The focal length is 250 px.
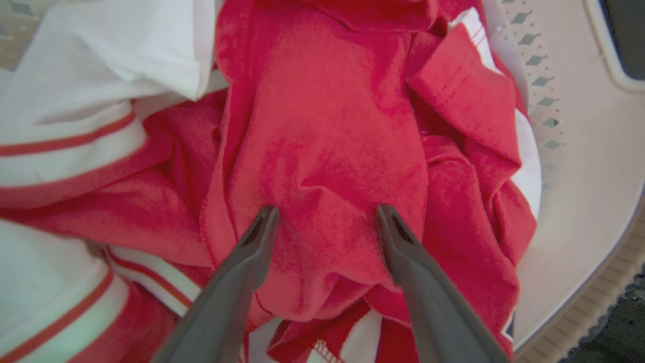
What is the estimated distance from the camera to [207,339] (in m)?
0.06

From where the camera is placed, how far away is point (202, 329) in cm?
5.8

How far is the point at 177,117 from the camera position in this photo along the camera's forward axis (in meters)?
0.12

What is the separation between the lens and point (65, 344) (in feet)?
0.31

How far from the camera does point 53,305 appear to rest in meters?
0.10
